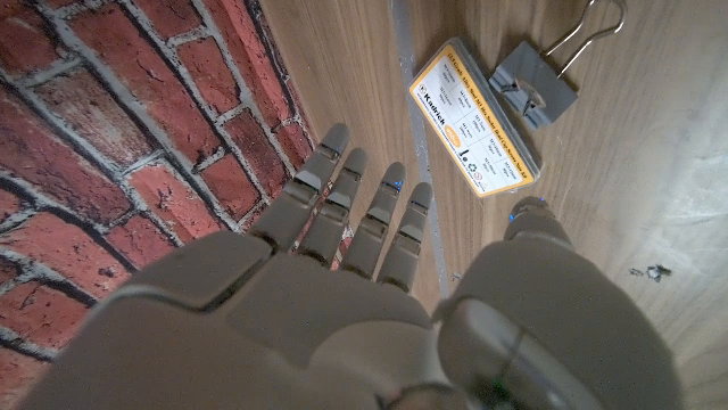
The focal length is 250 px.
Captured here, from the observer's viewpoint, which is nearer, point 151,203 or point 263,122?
point 151,203

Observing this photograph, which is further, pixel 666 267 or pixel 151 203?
pixel 151 203

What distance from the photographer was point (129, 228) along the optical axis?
345 mm

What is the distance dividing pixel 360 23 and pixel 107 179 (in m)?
0.356

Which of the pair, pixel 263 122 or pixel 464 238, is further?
pixel 263 122

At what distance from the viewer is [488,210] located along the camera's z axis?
0.287m

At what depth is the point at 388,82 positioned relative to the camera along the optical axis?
28.1 cm

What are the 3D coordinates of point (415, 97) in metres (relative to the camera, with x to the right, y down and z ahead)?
(0.045, -0.102, 0.241)

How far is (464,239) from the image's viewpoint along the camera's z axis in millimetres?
349

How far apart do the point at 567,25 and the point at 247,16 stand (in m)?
0.421

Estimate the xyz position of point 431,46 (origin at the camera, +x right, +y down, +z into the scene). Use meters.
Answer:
(0.056, -0.137, 0.223)

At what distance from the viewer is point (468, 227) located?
32.8 centimetres

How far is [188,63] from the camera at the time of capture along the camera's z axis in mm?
344

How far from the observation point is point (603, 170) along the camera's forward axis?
186 mm

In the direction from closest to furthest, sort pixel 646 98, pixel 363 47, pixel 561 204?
1. pixel 646 98
2. pixel 561 204
3. pixel 363 47

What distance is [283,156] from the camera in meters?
0.474

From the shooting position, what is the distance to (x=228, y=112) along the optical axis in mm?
388

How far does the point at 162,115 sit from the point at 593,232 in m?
0.496

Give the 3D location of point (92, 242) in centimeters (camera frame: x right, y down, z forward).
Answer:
(-37.1, 3.5, 34.0)

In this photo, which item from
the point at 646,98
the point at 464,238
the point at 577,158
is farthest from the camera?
the point at 464,238

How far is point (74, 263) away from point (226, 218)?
18.8 centimetres

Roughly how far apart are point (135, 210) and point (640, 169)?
52.8 cm

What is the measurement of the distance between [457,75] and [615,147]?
0.391 feet
